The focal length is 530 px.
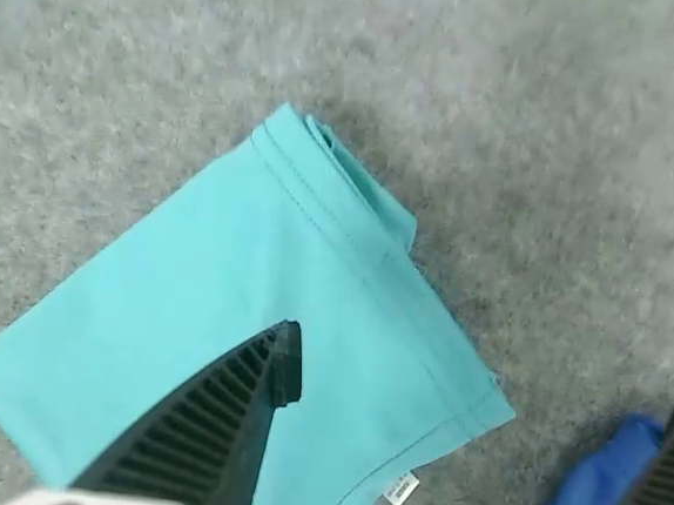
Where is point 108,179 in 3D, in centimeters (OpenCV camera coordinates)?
(-9.5, -3.1, 22.1)

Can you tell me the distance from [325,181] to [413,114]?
0.192ft

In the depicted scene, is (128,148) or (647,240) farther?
(647,240)

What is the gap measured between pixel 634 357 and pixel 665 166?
0.298 feet

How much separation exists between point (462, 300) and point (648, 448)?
0.091 m

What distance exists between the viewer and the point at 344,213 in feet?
0.689

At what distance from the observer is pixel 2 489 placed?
0.208 meters

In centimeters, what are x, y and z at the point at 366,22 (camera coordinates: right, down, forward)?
(1.3, -10.3, 23.8)

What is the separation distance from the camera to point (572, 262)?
0.242 m

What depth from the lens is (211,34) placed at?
0.753 ft

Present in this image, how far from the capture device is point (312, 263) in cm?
21.5

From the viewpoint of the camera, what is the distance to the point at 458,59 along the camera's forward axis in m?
0.241

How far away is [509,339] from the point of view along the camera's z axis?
0.236 metres

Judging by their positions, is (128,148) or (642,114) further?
(642,114)

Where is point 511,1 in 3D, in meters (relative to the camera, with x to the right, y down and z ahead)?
(0.081, -0.116, 0.246)

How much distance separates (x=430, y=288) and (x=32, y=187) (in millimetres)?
167

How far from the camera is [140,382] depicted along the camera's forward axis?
0.705 ft

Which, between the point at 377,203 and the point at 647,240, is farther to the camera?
the point at 647,240

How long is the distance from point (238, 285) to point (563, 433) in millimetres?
158

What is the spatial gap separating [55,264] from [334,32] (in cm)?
15.4

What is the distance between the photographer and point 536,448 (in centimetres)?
23.6
